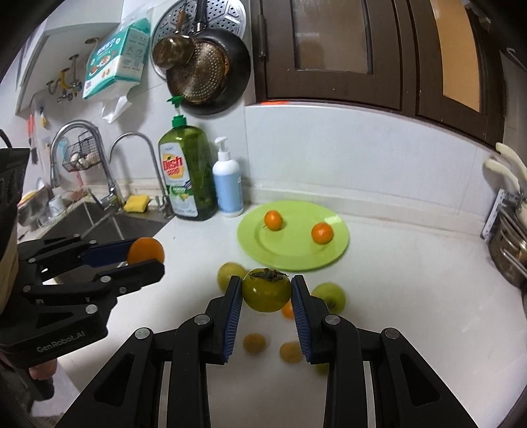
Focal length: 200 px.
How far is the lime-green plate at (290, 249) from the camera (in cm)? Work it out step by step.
Physical size ≈ 21.9 cm
Edge pixels: (237, 233), (348, 238)
Apparent size = sqrt((348 - 237)^2 + (238 - 233)^2) = 111 px
Distance = focal length * physical size / apparent size = 200 * 21.9 / 111 = 39.5 cm
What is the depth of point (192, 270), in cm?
34.6
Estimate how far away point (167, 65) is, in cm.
30.0
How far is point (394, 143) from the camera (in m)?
0.354
